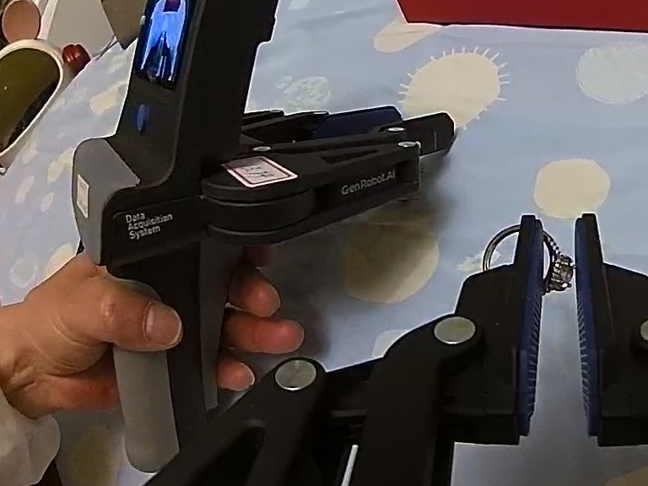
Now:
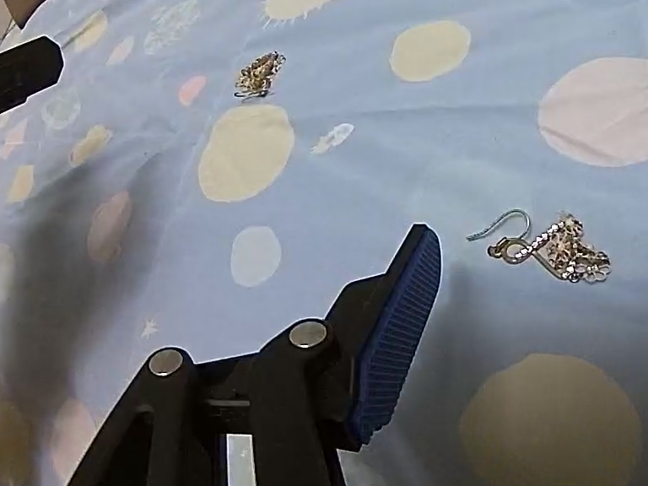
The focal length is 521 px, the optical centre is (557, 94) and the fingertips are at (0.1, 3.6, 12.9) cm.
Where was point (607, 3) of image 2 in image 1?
out of view
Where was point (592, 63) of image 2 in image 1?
out of view
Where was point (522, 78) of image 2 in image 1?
out of view
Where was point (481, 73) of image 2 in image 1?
[619, 219]
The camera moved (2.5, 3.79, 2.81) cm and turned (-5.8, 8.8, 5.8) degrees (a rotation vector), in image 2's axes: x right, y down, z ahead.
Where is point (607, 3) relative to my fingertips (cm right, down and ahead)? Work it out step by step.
Same point in image 1: out of view, so can't triangulate
Depth ≈ 20.6 cm
Right of the camera = (x - centre x) * depth / focal length = (607 - 557) * 20.6 / 521 = 2.0 cm
Down from the camera = (y - centre y) * depth / focal length = (3 - 94) * 20.6 / 521 = -3.6 cm
Offset = (right, down, depth) - fingertips = (2.0, -3.6, 20.6) - (0.1, 3.6, 12.9) = (1.9, -7.2, 7.7) cm
Would the fingertips close on that exact spot? no
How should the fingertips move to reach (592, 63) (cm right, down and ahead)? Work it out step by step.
Same point in image 1: out of view, so can't triangulate
Depth ≈ 18.8 cm
Right of the camera = (x - centre x) * depth / focal length = (592 - 557) * 18.8 / 521 = 1.3 cm
Down from the camera = (y - centre y) * depth / focal length = (63 - 94) * 18.8 / 521 = -1.1 cm
Offset = (right, down, depth) - fingertips = (1.3, -1.1, 18.8) - (0.1, 3.6, 12.9) = (1.2, -4.7, 5.9) cm
Would the fingertips close on that exact spot? no
